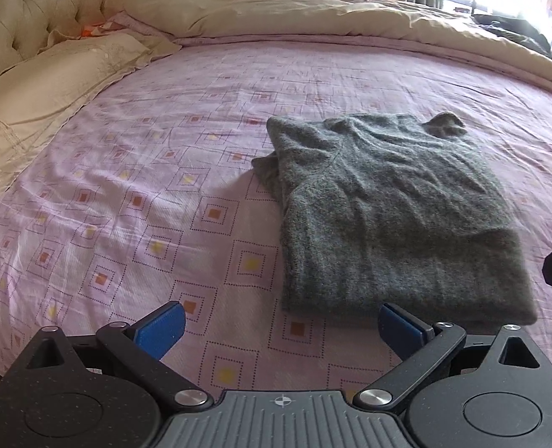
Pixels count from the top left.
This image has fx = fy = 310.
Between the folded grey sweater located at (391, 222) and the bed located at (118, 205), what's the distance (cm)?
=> 24.1 cm
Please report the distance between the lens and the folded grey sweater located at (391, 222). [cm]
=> 20.4 cm
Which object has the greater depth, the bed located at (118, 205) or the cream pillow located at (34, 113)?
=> The cream pillow
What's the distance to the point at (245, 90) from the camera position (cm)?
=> 45.5 cm
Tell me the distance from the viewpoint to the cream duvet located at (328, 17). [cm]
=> 69.1 cm
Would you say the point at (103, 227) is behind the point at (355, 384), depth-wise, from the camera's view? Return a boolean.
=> True
